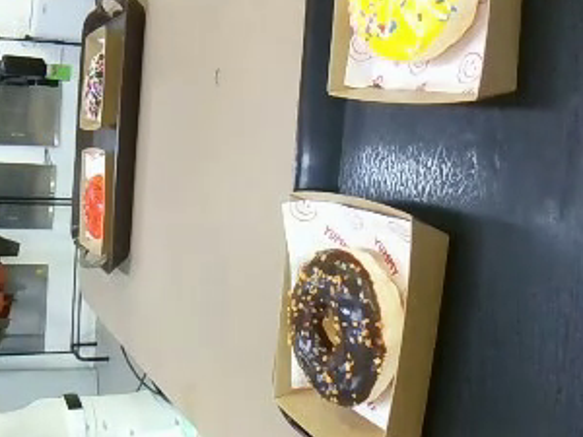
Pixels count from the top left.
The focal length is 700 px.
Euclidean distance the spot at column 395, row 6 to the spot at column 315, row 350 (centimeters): 21
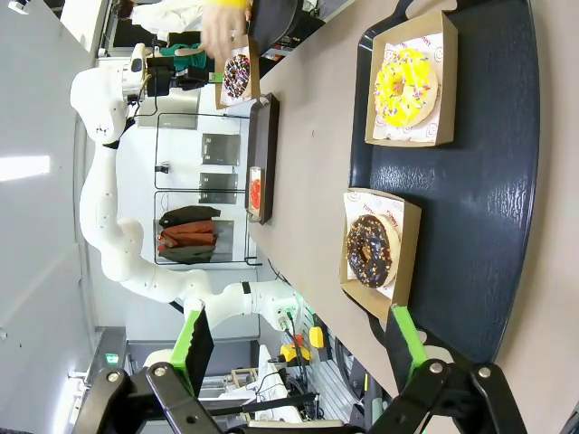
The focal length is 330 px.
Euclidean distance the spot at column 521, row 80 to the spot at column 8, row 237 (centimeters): 302
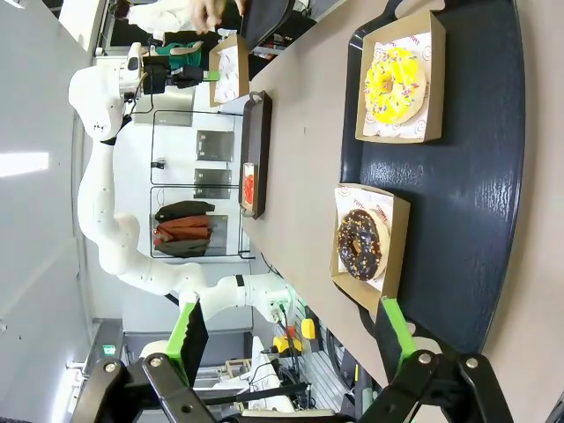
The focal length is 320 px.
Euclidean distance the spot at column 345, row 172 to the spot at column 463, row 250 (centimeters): 22
